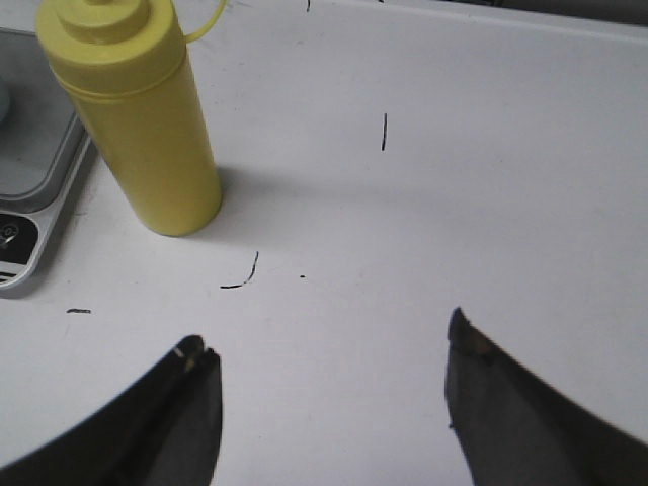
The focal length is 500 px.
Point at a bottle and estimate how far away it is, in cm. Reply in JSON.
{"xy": [115, 53], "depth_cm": 21.8}
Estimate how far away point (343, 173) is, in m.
0.396
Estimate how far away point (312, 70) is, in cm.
44.4
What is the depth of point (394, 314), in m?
0.345
